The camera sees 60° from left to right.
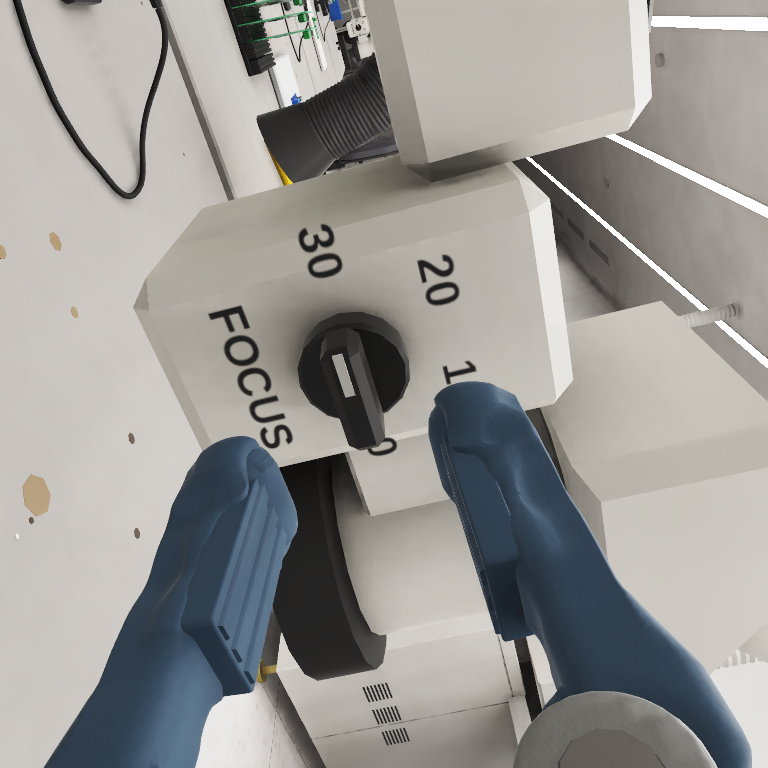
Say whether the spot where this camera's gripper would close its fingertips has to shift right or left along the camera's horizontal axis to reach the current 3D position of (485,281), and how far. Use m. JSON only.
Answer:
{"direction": "right", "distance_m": 0.028}

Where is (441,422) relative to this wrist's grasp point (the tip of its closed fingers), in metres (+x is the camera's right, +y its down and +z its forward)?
(0.014, -0.008, -0.012)

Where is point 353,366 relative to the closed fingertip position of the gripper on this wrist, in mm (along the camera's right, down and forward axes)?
(-2, -18, 13)

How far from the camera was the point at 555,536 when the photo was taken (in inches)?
3.33

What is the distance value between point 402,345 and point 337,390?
21 mm

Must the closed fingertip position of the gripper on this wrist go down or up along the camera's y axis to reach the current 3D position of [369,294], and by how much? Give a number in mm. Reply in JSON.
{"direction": "up", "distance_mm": 35}

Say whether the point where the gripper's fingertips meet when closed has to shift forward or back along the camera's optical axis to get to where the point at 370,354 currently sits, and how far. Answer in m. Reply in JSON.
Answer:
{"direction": "forward", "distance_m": 0.026}

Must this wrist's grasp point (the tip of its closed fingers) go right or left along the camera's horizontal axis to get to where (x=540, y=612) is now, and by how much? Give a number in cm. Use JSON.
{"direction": "right", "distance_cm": 2.3}

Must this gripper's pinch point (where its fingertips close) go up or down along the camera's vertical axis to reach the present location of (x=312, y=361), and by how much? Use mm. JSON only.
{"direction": "up", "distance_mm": 20}

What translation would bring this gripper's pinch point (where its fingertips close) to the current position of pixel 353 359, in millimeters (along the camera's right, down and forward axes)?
(-2, -20, 13)

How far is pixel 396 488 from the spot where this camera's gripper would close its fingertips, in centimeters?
7.4

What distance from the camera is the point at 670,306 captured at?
6.676m

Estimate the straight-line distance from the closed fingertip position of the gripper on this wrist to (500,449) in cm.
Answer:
3.1

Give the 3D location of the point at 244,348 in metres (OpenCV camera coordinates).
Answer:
(-0.033, -0.008, 0.156)

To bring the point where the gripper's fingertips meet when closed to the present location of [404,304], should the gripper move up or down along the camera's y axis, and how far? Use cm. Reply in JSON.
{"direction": "up", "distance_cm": 3.3}

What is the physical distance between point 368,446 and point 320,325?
30 mm

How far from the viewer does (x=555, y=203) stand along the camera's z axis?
421.12 inches

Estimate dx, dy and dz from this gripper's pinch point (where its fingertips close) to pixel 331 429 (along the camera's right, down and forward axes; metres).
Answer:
(-0.009, -0.003, 0.046)

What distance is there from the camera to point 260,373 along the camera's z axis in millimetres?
159

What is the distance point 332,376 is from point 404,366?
0.068ft
